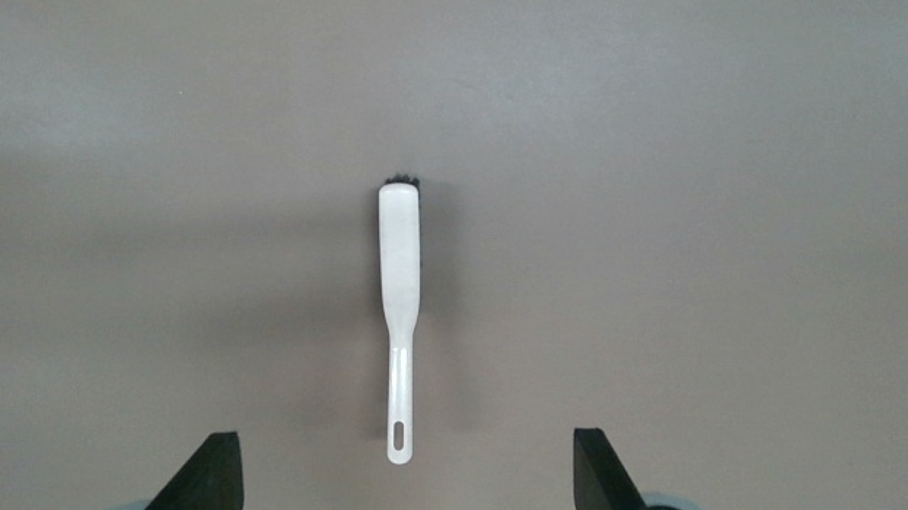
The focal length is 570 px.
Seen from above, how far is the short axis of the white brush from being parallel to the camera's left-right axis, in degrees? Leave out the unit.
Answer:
3
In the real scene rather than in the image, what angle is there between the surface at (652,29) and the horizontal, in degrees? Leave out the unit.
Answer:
0
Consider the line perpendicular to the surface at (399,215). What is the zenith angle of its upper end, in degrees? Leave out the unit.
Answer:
4
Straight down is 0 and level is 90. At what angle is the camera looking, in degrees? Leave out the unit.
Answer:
13
